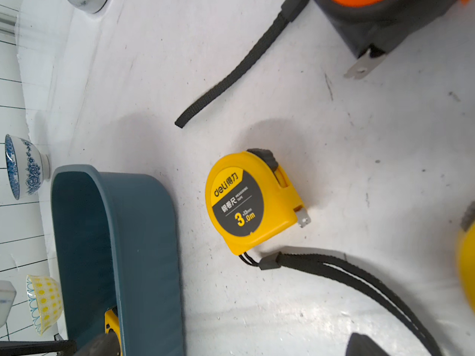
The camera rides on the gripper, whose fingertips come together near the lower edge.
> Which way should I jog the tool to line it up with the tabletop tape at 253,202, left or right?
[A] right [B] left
A
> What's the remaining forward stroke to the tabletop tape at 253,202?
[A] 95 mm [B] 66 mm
B
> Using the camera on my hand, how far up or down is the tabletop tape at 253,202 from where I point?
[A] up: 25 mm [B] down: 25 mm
A
